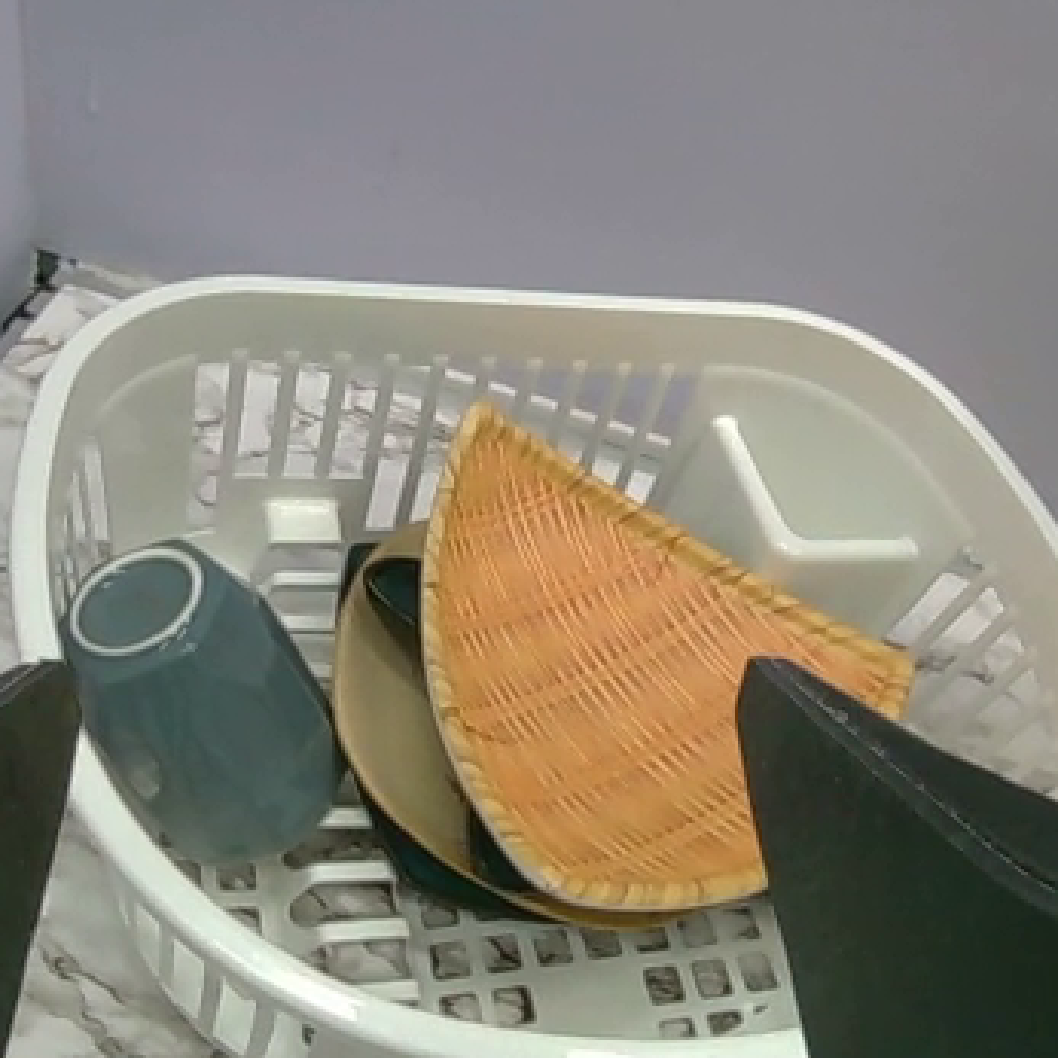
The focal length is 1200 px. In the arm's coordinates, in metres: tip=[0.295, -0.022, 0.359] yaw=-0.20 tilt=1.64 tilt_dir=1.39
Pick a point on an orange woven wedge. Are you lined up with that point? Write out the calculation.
Orange woven wedge: pixel (626, 675)
Spot straight below the gripper: below the image
Error right in the image ≈ 0.142 m
Error up in the image ≈ 0.226 m
Image right, in the arm's axes = (cos(yaw), sin(yaw)) = (cos(-0.20), sin(-0.20)) = (0.980, -0.199)
Image up, in the arm's axes = (-sin(yaw), cos(yaw)) = (0.199, 0.980)
Move = error right × image right + error up × image up = 0.142 × (0.980, -0.199) + 0.226 × (0.199, 0.980) = (0.184, 0.193) m
New position = tip + move = (0.295, -0.022) + (0.184, 0.193) = (0.479, 0.171) m
Distance to move = √(0.184² + 0.193²) = 0.267 m
Lined up (within 0.02 m)? 0.267 ≥ 0.02, so no
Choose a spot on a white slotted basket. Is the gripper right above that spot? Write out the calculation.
White slotted basket: pixel (565, 330)
Spot straight below the gripper: below the image
Error right in the image ≈ 0.097 m
Error up in the image ≈ 0.345 m
Image right, in the arm's axes = (cos(yaw), sin(yaw)) = (cos(-0.20), sin(-0.20)) = (0.980, -0.199)
Image up, in the arm's axes = (-sin(yaw), cos(yaw)) = (0.199, 0.980)
Move = error right × image right + error up × image up = 0.097 × (0.980, -0.199) + 0.345 × (0.199, 0.980) = (0.164, 0.319) m
New position = tip + move = (0.295, -0.022) + (0.164, 0.319) = (0.459, 0.297) m
Distance to move = √(0.164² + 0.319²) = 0.359 m
Lined up (within 0.02 m)? 0.359 ≥ 0.02, so no
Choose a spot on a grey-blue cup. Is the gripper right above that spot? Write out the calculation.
Grey-blue cup: pixel (202, 693)
Spot straight below the gripper: below the image
Error right in the image ≈ -0.031 m
Error up in the image ≈ 0.147 m
Image right, in the arm's axes = (cos(yaw), sin(yaw)) = (cos(-0.20), sin(-0.20)) = (0.980, -0.199)
Image up, in the arm's axes = (-sin(yaw), cos(yaw)) = (0.199, 0.980)
Move = error right × image right + error up × image up = -0.031 × (0.980, -0.199) + 0.147 × (0.199, 0.980) = (-0.001, 0.150) m
New position = tip + move = (0.295, -0.022) + (-0.001, 0.150) = (0.294, 0.128) m
Distance to move = √((-0.001)² + 0.150²) = 0.150 m
Lined up (within 0.02 m)? 0.150 ≥ 0.02, so no
